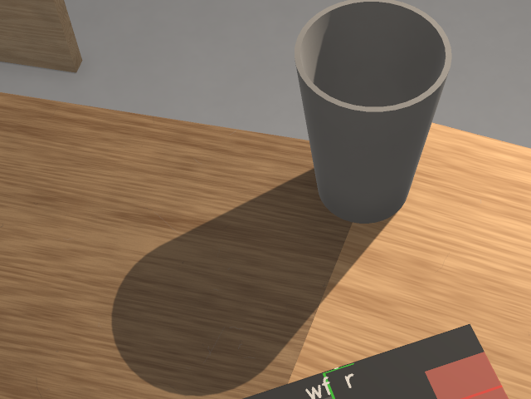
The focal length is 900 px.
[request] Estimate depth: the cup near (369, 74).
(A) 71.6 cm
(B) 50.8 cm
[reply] (B) 50.8 cm
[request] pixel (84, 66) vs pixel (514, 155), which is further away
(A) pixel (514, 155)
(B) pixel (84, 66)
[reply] (B) pixel (84, 66)
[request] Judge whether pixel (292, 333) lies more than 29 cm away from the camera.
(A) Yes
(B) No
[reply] (A) Yes
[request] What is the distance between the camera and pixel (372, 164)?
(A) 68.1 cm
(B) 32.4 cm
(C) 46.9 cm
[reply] (C) 46.9 cm
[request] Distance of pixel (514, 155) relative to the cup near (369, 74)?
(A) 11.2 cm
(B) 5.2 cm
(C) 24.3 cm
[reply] (A) 11.2 cm
